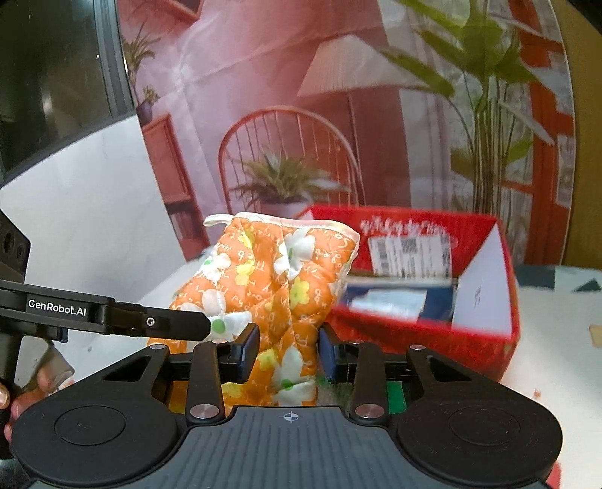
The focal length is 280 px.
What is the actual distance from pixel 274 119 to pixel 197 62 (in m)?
0.315

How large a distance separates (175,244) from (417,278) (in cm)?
108.0

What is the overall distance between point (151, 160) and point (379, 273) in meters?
0.912

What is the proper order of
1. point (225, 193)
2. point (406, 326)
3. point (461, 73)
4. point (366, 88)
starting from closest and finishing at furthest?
1. point (406, 326)
2. point (461, 73)
3. point (366, 88)
4. point (225, 193)

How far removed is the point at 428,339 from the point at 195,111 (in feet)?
2.728

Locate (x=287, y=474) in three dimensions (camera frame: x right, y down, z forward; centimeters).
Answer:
(0.0, 3.7, 3.9)

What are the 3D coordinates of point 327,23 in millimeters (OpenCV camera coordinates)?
(82, -518, 437)

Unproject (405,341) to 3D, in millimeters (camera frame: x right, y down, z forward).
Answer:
(93, 63, 207)

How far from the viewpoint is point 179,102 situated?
2.386 feet

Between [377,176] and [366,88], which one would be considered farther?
[377,176]

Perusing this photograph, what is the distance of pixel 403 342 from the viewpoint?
8.23 inches

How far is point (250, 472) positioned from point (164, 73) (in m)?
0.999

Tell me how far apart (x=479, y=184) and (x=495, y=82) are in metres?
0.228

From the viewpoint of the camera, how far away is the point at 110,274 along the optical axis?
110.7 cm

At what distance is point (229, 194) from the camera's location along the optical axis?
0.836 metres

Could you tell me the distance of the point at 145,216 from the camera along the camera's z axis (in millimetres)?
1142

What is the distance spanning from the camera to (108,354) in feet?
1.425

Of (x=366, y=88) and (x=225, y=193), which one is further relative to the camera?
(x=225, y=193)

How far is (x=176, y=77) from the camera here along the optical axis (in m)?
0.680

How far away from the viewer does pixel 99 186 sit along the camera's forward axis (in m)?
0.993

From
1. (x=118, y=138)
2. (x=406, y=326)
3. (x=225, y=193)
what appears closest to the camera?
(x=406, y=326)

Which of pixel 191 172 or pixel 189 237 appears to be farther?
pixel 189 237

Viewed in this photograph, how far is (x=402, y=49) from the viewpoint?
0.407 meters
